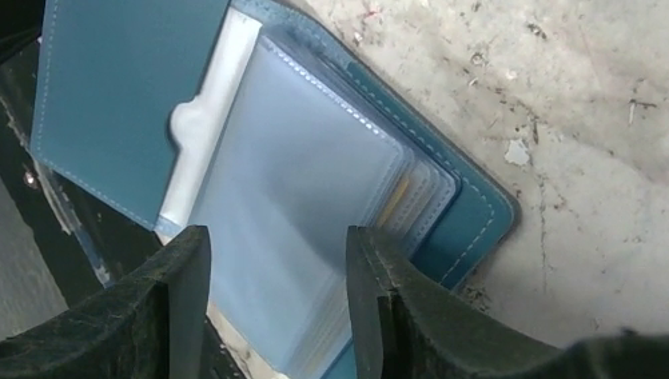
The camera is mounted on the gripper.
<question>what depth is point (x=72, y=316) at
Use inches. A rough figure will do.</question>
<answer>3 in</answer>
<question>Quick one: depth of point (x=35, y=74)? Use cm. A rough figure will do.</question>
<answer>31 cm</answer>
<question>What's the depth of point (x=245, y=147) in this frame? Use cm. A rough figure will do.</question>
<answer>17 cm</answer>
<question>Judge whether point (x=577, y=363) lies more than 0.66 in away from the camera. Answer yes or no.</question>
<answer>Yes</answer>
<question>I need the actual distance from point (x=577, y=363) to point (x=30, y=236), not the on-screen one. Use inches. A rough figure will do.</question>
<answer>15 in</answer>
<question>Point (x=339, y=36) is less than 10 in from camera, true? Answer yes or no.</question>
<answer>Yes</answer>
